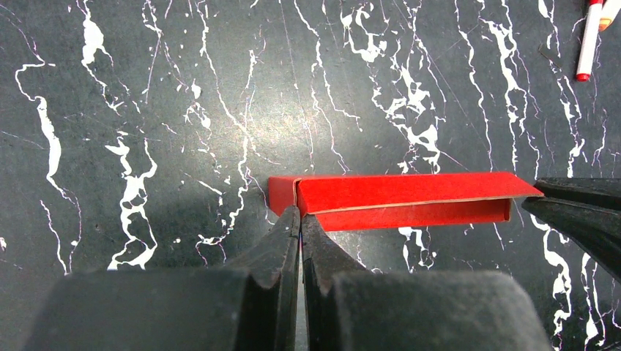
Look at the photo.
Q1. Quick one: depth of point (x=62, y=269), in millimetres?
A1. 194 mm

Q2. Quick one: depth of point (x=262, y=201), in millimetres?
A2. 224 mm

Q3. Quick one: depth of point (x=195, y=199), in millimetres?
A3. 213 mm

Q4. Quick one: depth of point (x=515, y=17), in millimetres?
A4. 279 mm

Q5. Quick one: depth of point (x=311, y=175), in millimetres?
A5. 233 mm

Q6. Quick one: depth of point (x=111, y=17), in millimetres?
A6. 199 mm

